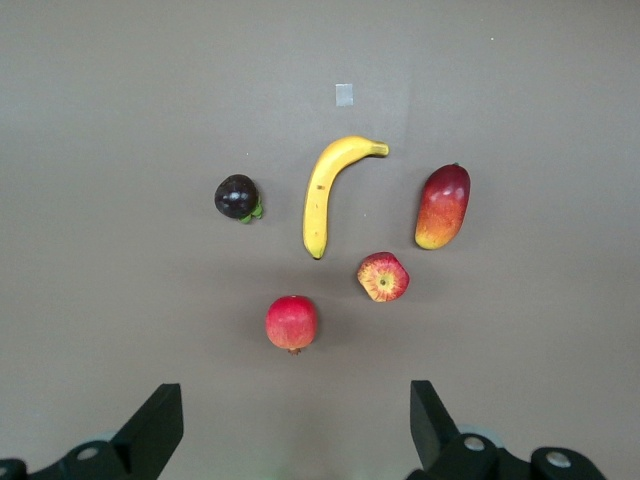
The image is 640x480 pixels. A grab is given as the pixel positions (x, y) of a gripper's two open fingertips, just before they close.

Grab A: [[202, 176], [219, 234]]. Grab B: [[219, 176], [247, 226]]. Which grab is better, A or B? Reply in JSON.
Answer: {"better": "B", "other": "slips"}

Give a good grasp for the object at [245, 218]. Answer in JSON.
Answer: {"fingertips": [[234, 168], [249, 227]]}

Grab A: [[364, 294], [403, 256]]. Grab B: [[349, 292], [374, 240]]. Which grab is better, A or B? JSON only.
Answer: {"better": "A", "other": "slips"}

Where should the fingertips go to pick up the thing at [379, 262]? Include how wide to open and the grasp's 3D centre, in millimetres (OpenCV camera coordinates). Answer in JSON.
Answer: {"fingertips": [[355, 286], [410, 262]], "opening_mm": 86, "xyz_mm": [86, 44, 561]}

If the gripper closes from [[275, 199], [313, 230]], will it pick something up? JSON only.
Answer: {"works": false, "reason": "finger_hits_object"}

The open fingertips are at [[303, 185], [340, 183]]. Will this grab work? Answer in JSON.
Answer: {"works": true}

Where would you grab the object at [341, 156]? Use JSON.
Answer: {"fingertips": [[304, 173], [338, 195]]}

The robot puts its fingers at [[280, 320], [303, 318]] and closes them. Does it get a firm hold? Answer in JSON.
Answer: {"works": false, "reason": "too_narrow"}

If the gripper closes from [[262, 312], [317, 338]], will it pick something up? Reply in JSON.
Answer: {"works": true}

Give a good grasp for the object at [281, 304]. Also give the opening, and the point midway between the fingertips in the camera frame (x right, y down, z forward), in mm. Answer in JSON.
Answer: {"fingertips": [[263, 311], [321, 329]], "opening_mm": 90, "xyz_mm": [-46, 113, 575]}

